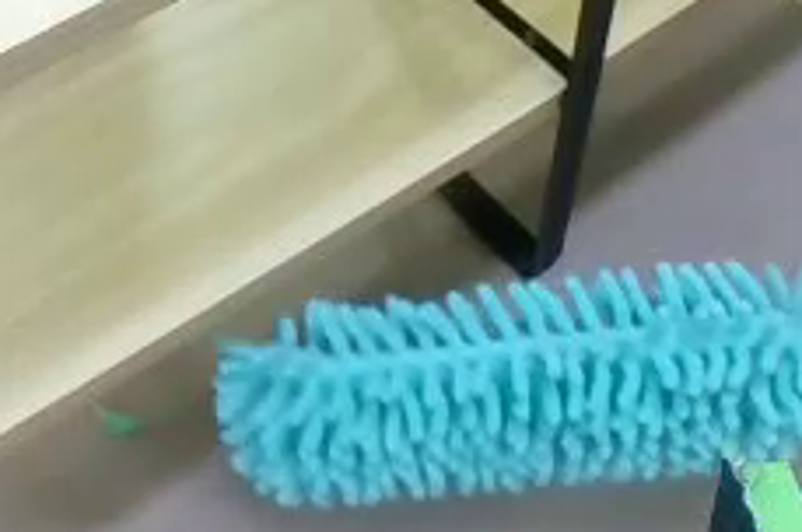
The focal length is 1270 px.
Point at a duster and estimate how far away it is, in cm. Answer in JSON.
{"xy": [541, 379], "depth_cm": 51.3}
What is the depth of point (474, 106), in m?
0.57
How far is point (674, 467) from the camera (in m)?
0.53
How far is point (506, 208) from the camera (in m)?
0.73
